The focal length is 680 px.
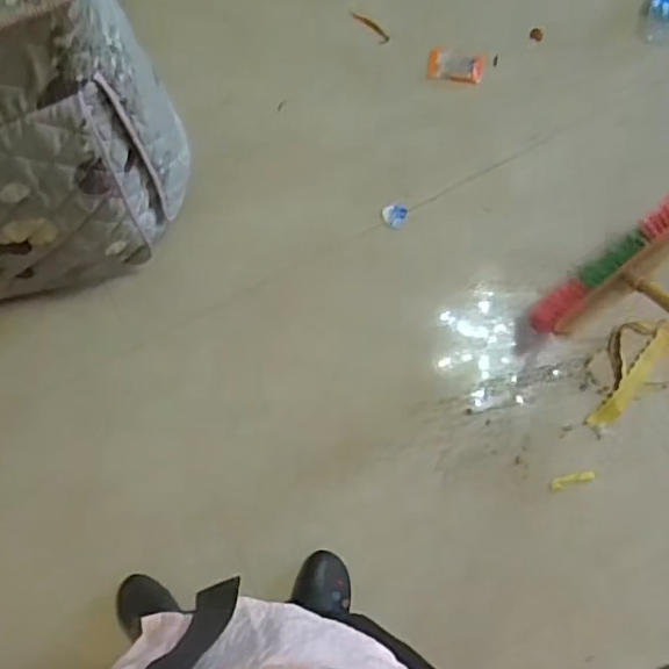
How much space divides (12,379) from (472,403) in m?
0.926

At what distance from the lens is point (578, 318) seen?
4.039ft

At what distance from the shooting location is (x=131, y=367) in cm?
136.0

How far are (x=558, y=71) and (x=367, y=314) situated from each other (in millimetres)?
695

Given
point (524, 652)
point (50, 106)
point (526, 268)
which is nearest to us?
point (50, 106)

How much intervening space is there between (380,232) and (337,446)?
0.444 metres

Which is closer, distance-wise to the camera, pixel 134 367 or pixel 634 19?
pixel 134 367

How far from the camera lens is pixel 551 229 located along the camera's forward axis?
1.399 metres

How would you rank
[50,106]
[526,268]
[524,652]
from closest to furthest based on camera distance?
1. [50,106]
2. [524,652]
3. [526,268]

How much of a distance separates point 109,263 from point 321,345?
1.432 feet

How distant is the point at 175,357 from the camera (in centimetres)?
135.2

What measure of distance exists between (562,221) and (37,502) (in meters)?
1.211

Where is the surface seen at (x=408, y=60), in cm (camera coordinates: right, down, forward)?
(15.8, -58.8, 145.9)

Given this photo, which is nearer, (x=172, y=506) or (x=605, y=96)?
(x=172, y=506)

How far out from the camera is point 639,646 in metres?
1.287

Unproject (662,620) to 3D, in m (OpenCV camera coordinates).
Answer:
(0.626, 0.546, 1.295)

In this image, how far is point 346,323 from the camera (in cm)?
138.6

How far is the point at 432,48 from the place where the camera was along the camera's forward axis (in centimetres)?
143.6

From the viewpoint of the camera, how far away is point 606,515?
1.310 metres

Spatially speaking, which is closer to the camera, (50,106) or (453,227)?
(50,106)

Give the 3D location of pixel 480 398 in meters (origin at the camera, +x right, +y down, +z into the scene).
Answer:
(0.293, 0.130, 1.366)

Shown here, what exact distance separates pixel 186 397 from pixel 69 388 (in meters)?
0.241

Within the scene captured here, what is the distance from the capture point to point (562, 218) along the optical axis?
1394mm
